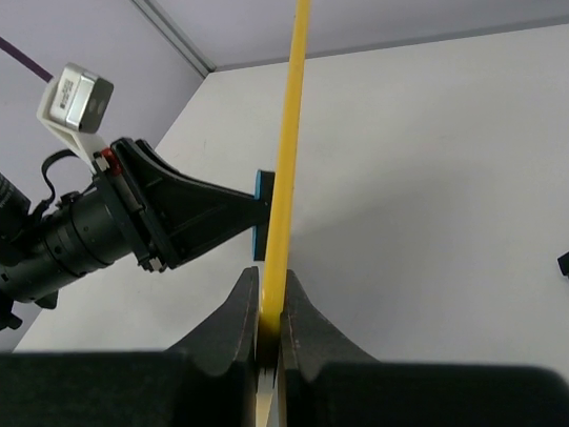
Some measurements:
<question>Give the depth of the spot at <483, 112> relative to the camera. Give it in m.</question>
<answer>0.40</answer>
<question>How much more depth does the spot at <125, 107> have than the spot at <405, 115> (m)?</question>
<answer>0.36</answer>
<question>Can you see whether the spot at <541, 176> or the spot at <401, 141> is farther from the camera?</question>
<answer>spot at <401, 141></answer>
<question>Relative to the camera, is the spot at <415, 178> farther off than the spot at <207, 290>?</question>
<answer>no</answer>
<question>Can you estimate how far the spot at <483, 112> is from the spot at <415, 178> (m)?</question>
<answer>0.09</answer>
